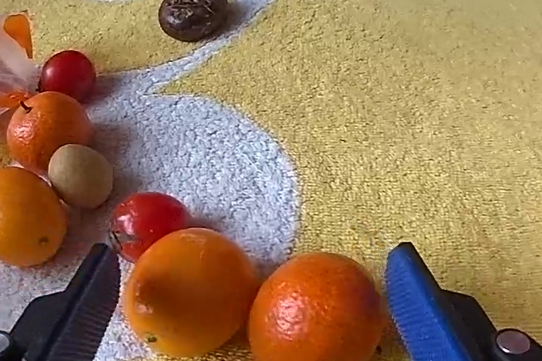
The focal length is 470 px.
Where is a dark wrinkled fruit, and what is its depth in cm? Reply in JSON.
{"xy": [193, 10], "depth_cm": 25.6}
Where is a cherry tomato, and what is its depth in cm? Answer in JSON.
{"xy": [142, 218], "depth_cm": 15.6}
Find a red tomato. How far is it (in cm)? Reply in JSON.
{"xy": [66, 72], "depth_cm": 23.0}
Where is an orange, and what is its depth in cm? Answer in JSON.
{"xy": [319, 314], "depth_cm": 11.1}
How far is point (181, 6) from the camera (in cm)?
25.8
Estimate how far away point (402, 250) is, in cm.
11.0
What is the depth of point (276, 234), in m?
0.17
